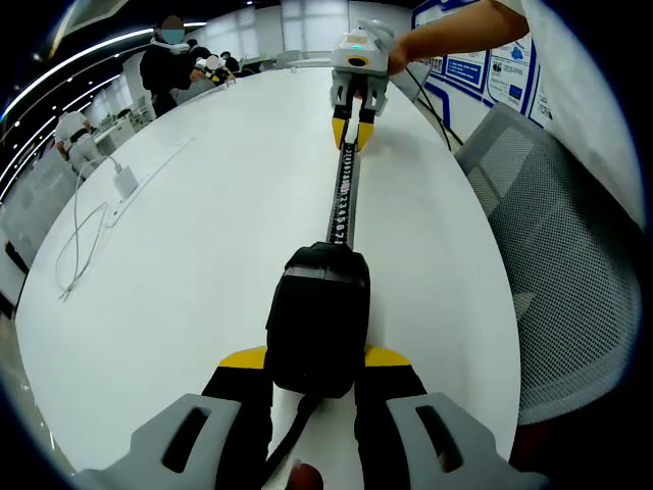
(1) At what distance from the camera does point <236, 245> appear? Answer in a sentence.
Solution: Point <236, 245> appears at a camera distance of 212 mm.
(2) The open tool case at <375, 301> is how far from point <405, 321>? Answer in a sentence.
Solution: I don't see any open tool case in this image.
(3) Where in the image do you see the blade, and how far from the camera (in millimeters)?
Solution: <345, 189>, 250 mm
